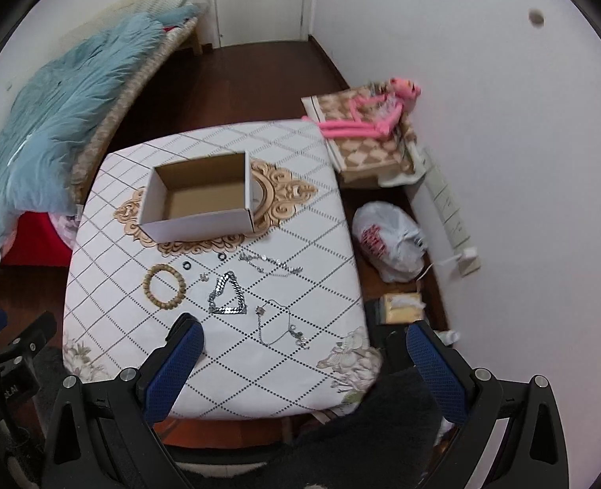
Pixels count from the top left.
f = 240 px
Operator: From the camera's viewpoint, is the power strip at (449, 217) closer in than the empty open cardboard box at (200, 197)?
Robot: No.
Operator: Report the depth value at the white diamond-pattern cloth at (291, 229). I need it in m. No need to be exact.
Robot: The camera is 0.40 metres from the white diamond-pattern cloth at (291, 229).
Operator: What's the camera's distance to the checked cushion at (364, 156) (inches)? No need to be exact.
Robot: The depth is 31 inches.
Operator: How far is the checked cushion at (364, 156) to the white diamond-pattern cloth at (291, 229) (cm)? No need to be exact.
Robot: Looks like 54 centimetres.
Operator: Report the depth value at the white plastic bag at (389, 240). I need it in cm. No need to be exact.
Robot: That's 70 centimetres.
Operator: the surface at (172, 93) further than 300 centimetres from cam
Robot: No.
